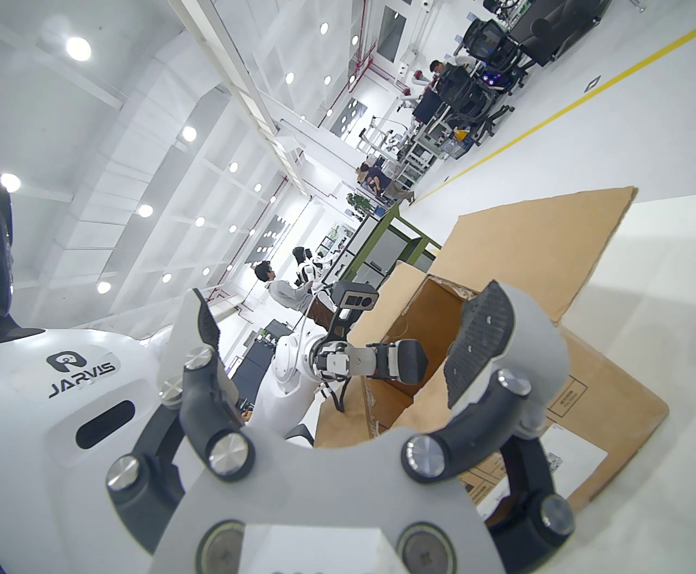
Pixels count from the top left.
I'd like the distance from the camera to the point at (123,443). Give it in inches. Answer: ~10.4 in.
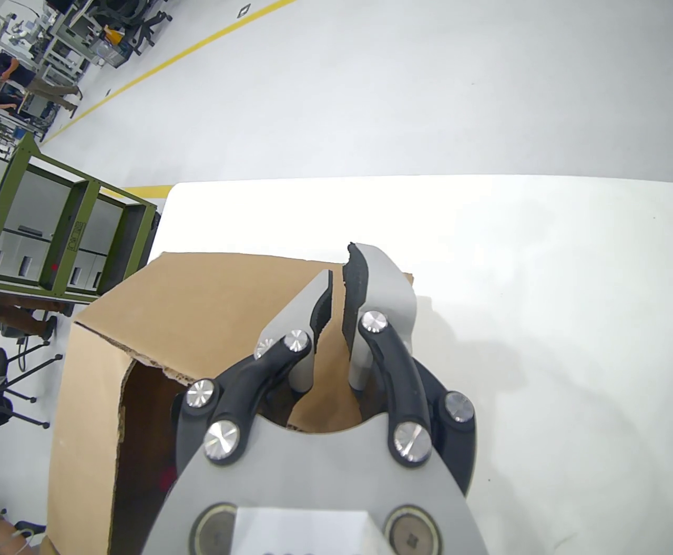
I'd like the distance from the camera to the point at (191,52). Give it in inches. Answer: ~84.0 in.
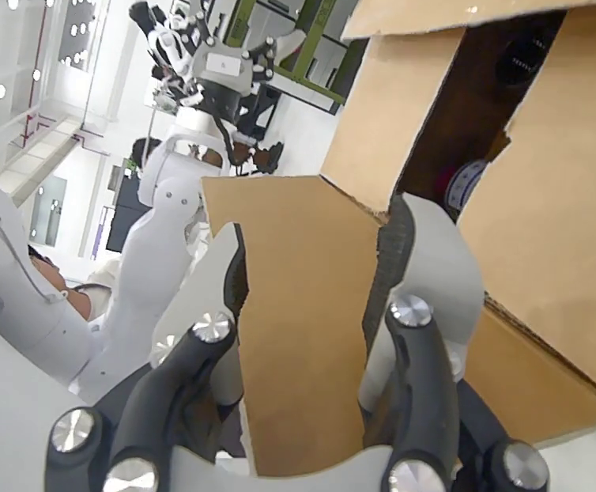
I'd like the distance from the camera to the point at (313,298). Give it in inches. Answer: ~7.0 in.
